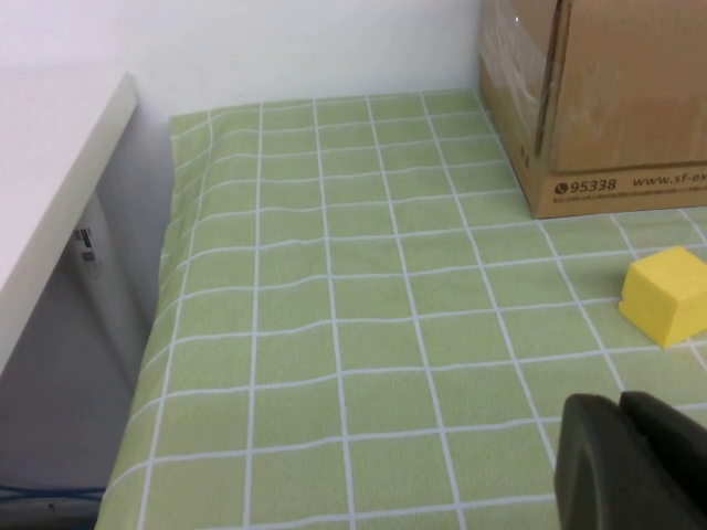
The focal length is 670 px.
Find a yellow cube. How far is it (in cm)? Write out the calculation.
Location: (668, 294)
Endpoints: (662, 252), (662, 347)
Apparent size = 347 - 252 = 95 px
Real size ≈ 5.3 cm
Distance from the camera = focal length * real size / apparent size = 670 * 5.3 / 95 = 37.4 cm
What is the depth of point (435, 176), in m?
0.520
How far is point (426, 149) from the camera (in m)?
0.551
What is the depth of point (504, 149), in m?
0.543
